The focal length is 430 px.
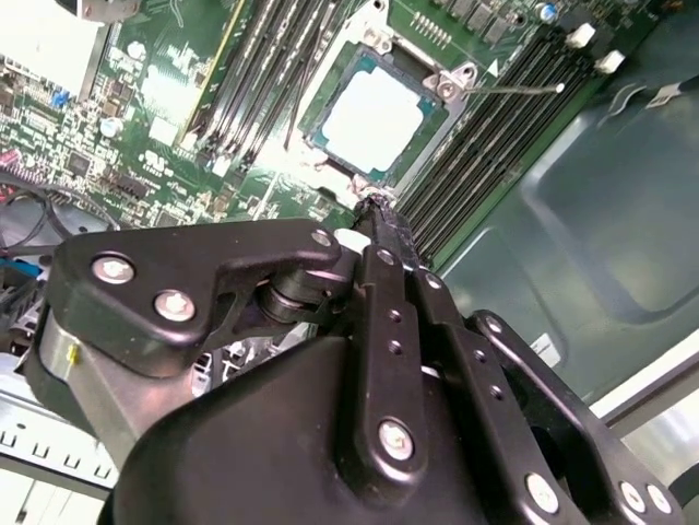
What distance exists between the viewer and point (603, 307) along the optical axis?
164 mm

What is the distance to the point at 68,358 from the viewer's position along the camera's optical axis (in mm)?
72

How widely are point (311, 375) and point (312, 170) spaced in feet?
0.605

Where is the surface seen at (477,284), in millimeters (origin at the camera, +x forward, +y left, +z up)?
(244, -73, -15)

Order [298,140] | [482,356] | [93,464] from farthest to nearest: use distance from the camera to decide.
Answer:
[93,464], [298,140], [482,356]

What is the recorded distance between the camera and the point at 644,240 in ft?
0.541

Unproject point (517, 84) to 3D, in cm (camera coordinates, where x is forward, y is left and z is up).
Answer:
(22.5, -8.9, 9.1)

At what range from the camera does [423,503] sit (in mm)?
63

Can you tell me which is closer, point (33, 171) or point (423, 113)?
point (423, 113)

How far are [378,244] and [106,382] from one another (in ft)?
0.287

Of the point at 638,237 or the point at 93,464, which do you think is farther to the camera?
the point at 93,464

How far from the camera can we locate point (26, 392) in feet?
0.786

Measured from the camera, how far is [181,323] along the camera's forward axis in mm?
68

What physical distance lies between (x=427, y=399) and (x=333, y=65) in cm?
18.8

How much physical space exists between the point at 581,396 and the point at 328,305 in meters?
0.102

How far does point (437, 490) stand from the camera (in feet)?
0.218

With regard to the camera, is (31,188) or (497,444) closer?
(497,444)

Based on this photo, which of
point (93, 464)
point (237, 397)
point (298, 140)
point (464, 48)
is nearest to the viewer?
point (237, 397)

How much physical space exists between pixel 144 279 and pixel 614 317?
0.517ft

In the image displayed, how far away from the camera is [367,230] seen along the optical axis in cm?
15.2

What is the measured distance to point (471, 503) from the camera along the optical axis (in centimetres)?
6.8

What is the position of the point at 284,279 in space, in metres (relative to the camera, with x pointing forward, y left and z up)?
(0.106, 0.016, -0.005)

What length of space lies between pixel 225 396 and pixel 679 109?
0.211 metres
